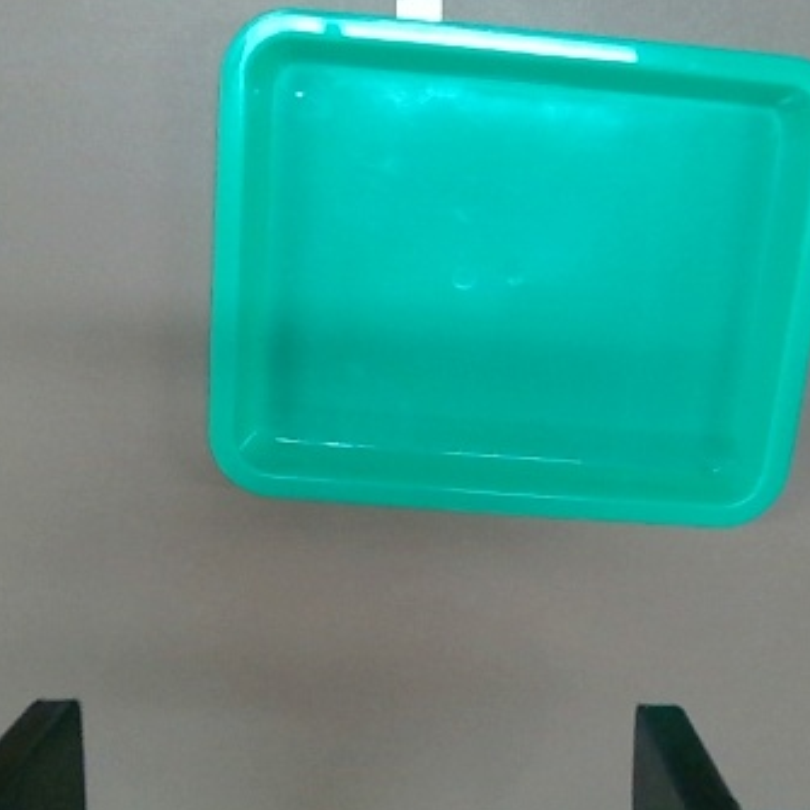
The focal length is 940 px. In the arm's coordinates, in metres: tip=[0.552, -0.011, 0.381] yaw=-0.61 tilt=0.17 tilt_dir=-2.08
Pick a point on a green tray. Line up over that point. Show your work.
Green tray: pixel (523, 262)
Spot straight below the gripper: (390, 308)
Offset right in the image ~ 0.075 m
Offset up in the image ~ 0.025 m
Image right, in the arm's axes = (cos(yaw), sin(yaw)) = (cos(-0.61), sin(-0.61)) = (0.820, -0.573)
Image up, in the arm's axes = (-sin(yaw), cos(yaw)) = (0.573, 0.820)
Move = offset right * image right + offset up * image up = 0.075 * (0.820, -0.573) + 0.025 * (0.573, 0.820) = (0.076, -0.022) m
New position = tip + move = (0.552, -0.011) + (0.076, -0.022) = (0.628, -0.033) m
Length of the move = sqrt(0.076**2 + (-0.022)**2) = 0.079 m
Already lined up (within 0.02 m)? 0.079 >= 0.02, so no
